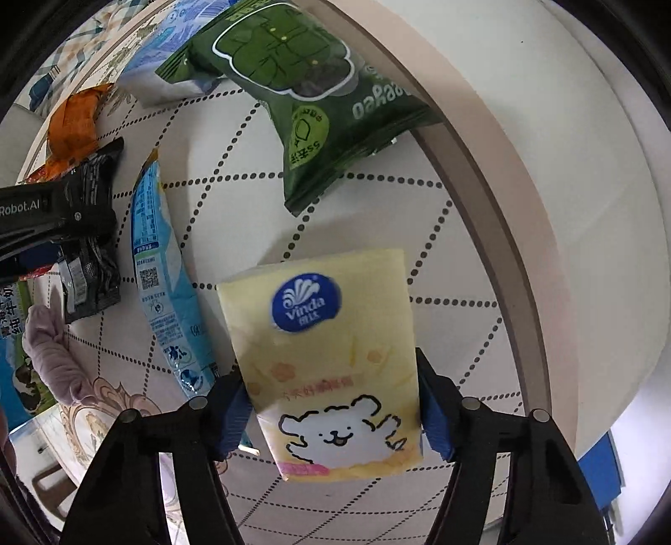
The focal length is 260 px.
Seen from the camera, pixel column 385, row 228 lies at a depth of 3.8 inches.
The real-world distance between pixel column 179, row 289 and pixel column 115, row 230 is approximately 2.6 inches.
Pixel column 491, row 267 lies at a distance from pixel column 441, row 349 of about 1.6 inches.
